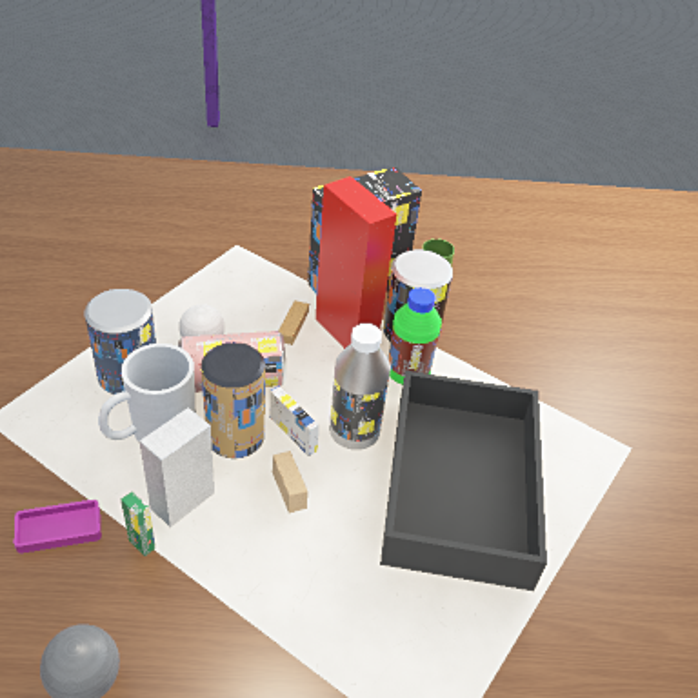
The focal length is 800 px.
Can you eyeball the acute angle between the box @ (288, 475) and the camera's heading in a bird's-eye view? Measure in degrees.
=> 26°
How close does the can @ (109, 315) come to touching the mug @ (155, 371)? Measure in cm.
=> 2.1 centimeters
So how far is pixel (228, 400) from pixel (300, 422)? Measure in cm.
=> 9.6 centimeters
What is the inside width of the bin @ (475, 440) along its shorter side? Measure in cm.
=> 13.9 centimeters
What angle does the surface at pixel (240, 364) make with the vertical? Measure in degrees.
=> 90°
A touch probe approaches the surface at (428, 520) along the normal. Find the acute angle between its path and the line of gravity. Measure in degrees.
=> 0°
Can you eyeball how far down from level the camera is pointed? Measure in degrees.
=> 44°
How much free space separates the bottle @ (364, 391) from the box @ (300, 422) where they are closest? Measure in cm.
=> 2.5 centimeters
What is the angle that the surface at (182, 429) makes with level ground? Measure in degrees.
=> 1°
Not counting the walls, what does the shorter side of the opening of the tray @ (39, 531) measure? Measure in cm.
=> 3.6 centimeters
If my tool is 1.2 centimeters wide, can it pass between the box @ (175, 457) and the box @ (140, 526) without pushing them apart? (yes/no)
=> Yes
